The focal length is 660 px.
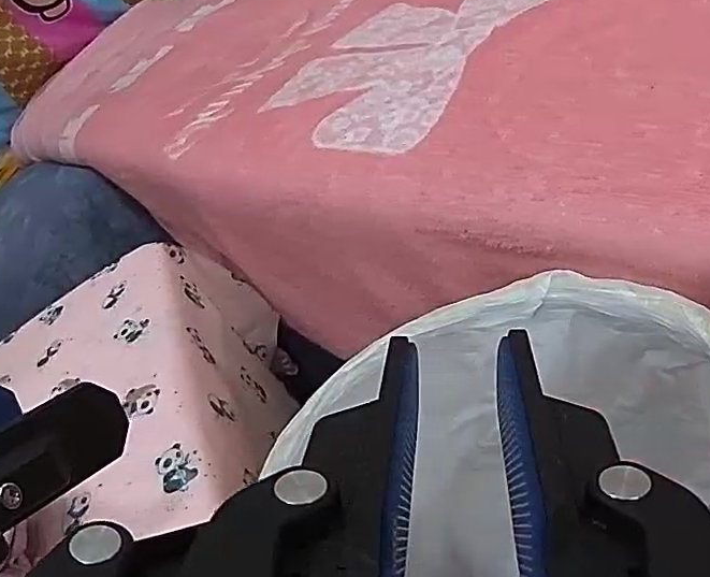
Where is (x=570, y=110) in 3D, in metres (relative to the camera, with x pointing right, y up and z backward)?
(0.125, 0.103, -0.363)

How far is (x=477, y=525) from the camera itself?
413mm

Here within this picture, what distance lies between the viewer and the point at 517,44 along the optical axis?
44.7 centimetres

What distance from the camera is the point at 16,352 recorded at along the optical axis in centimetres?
58.0

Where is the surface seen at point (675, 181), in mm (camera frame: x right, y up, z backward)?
(151, 49, -287)

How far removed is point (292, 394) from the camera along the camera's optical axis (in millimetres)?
644

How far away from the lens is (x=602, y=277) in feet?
0.994

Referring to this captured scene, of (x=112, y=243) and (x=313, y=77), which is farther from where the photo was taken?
(x=112, y=243)

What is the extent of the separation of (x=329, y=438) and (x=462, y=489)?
0.323 metres

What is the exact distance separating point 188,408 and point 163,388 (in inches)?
1.28

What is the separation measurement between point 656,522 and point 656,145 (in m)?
0.284

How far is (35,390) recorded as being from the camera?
20.10 inches

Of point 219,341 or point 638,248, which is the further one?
point 219,341

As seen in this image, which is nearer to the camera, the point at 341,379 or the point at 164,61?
the point at 341,379

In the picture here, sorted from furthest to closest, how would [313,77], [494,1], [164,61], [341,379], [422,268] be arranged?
[164,61]
[313,77]
[494,1]
[422,268]
[341,379]

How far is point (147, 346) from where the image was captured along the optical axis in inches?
18.78

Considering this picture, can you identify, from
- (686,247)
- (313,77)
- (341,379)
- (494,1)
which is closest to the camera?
(686,247)

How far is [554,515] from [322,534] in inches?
1.17

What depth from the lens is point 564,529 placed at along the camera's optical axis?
7.8 cm

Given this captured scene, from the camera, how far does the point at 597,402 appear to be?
1.145ft

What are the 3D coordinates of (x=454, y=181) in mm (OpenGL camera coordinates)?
(56, 61, -370)

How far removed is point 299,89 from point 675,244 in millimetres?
383

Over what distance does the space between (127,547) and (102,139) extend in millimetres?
805
